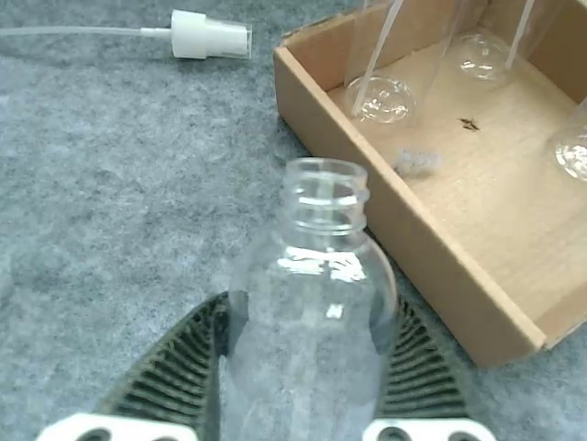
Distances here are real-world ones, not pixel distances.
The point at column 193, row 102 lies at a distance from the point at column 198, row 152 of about 0.03 m.
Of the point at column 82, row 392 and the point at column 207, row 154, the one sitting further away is the point at column 207, row 154.
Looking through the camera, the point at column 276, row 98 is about 0.21 m away.
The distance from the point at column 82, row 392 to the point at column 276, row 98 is 0.15 m.
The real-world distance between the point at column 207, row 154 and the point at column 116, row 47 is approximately 0.09 m.
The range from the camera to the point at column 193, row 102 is 0.22 m.
